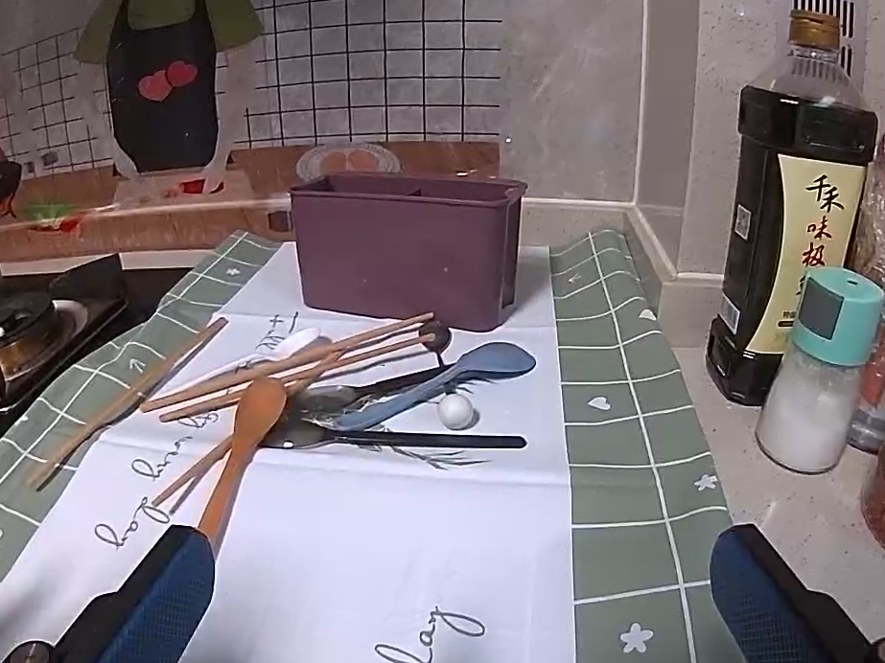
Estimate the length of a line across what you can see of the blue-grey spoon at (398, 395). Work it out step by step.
Real size ≈ 15.0 cm
Opposite edges: (327, 421), (525, 351)
Size in the image = √((525 − 327)² + (421 − 351)²) = 210 px
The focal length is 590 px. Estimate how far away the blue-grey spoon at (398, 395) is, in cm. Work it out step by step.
Depth = focal length × real size ÷ size in the image = 590 × 15.0 ÷ 210 = 42.1 cm
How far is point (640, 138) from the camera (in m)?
0.57
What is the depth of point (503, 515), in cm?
29.4
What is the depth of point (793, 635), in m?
0.07
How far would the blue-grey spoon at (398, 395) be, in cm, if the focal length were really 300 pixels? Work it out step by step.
Depth = focal length × real size ÷ size in the image = 300 × 15.0 ÷ 210 = 21.4 cm
